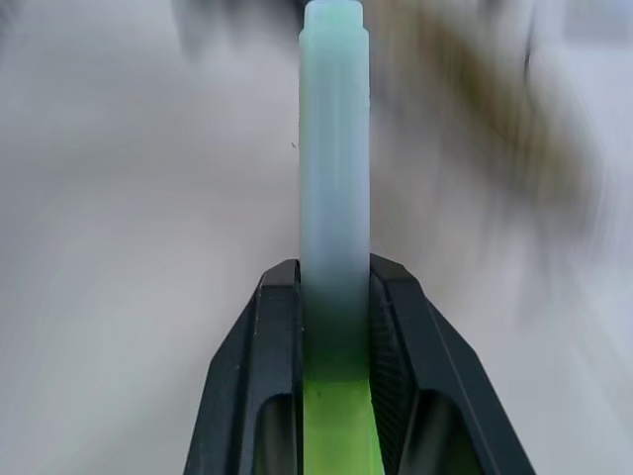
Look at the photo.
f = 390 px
| distance camera to the surface at (347, 275) (cm) | 8.0 |
| the surface at (480, 401) depth from viewpoint (cm) | 5.9 |
| range to the surface at (345, 165) (cm) | 8.2 |
| the surface at (348, 295) to the surface at (423, 304) dist (cm) | 1.6 |
| camera depth of the surface at (333, 205) (cm) | 8.2 |
